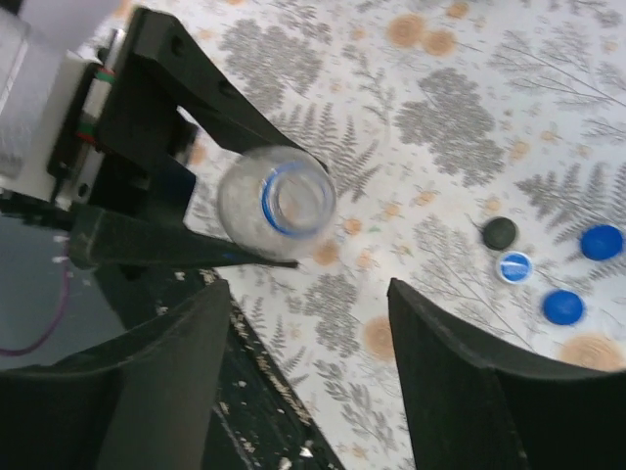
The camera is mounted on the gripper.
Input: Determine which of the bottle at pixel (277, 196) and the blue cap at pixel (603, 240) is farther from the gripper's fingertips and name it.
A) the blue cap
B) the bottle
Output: A) the blue cap
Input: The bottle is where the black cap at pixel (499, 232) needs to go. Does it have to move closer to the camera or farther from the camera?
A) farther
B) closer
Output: B) closer
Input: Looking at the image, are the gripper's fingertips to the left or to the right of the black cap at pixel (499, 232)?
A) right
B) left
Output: B) left
